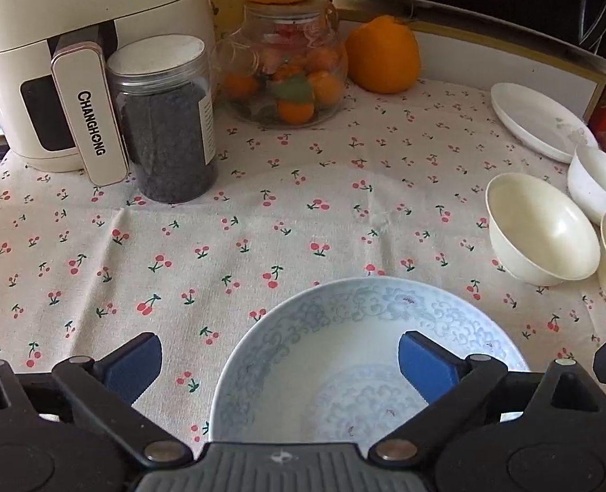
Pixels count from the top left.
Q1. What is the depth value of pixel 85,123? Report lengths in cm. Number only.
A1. 21

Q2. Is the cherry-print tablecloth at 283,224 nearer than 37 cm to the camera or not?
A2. yes

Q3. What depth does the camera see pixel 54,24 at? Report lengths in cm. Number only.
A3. 19

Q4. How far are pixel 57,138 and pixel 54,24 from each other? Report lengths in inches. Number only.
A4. 4

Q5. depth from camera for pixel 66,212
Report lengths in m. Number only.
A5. 0.26

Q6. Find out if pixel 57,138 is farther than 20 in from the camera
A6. no

